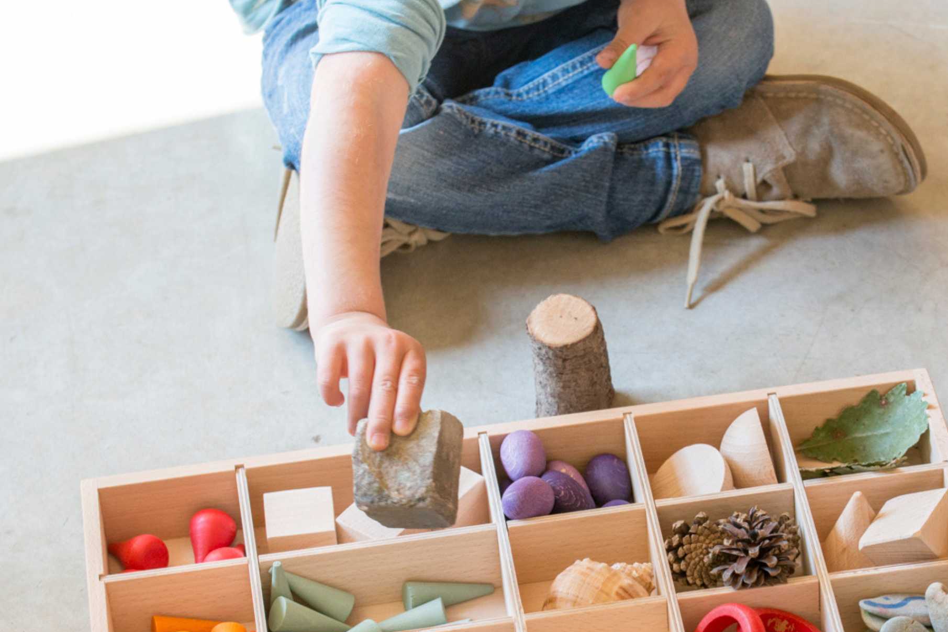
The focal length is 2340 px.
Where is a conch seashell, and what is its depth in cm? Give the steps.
Location: (592, 586)
Opposite edges: (548, 594), (642, 585)
Span in pixels = √((642 - 548)² + (594 - 585)²) = 94 px
Physical span ≈ 5.9 cm
Distance = focal length × physical span / span in pixels = 2340 × 5.9 / 94 = 146.9 cm
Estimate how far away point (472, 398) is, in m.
1.653
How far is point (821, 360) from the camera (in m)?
1.661
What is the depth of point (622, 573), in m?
1.465
